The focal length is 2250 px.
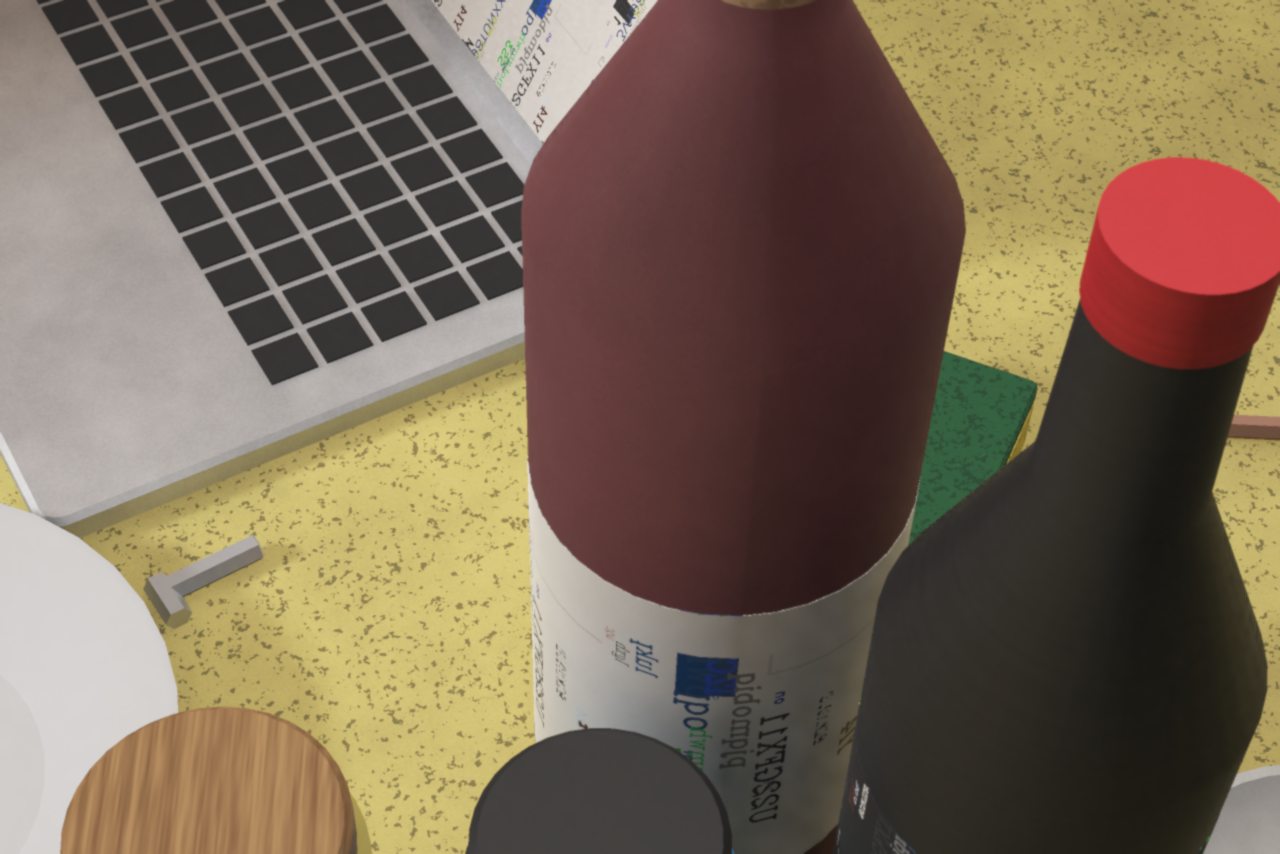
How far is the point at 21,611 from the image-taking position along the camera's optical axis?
647mm

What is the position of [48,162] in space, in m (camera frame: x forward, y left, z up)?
(0.765, 0.201, 0.090)

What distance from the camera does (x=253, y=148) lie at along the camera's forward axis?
77.2 cm

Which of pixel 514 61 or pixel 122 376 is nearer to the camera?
pixel 122 376

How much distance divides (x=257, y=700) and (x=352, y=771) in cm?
3.7

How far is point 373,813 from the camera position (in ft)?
2.035

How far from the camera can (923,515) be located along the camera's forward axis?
0.656 m

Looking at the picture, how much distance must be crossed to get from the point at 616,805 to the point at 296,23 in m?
0.417

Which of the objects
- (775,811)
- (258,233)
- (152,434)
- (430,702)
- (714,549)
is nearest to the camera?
(714,549)

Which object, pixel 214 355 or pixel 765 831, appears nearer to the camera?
pixel 765 831

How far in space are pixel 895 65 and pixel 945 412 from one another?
0.632 feet

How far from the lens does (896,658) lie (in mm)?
427

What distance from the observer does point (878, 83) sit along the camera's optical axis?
16.19 inches

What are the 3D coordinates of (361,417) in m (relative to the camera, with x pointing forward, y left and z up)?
(0.705, 0.087, 0.003)

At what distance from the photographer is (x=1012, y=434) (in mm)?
676

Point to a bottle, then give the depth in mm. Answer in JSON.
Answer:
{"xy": [1088, 570], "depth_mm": 390}

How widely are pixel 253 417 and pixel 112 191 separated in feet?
0.375

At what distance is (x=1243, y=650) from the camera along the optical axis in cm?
41.5
